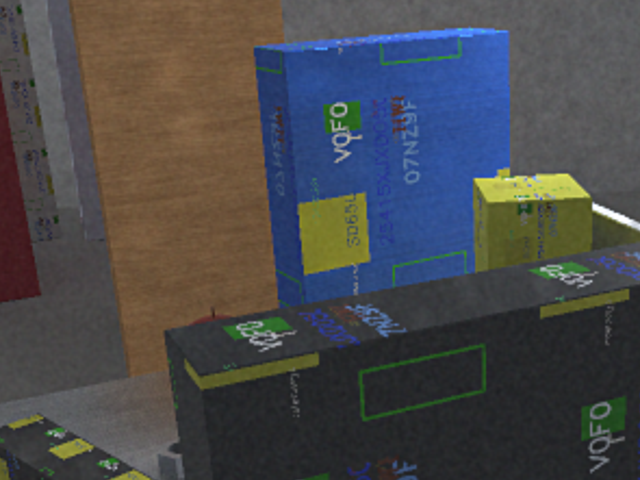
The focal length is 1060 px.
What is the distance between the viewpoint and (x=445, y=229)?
923 mm

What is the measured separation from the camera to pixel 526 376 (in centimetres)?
44.9

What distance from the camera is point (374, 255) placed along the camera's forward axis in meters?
0.896

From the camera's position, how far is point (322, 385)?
1.361ft

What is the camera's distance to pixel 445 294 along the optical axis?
46.6cm

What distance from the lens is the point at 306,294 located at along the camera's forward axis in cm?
87.5
